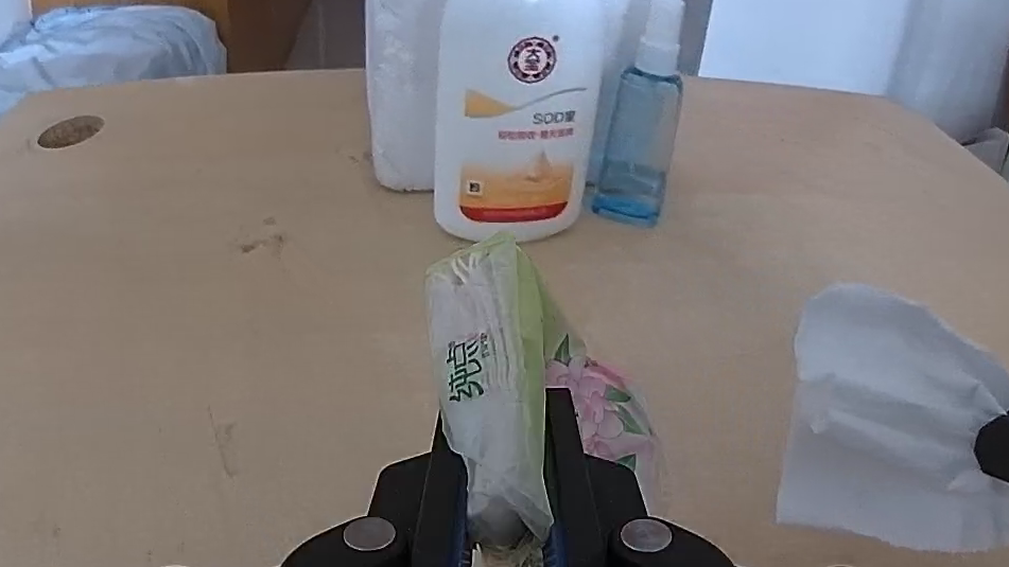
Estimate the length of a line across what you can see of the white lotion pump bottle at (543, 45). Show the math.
True size ~ 7.6 cm
Opposite edges: (441, 39), (603, 49)
Size in pixels = sqrt((603 - 441)**2 + (49 - 39)**2) = 162 px
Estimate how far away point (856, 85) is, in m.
1.82
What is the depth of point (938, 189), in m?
0.47
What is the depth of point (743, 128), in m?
0.51
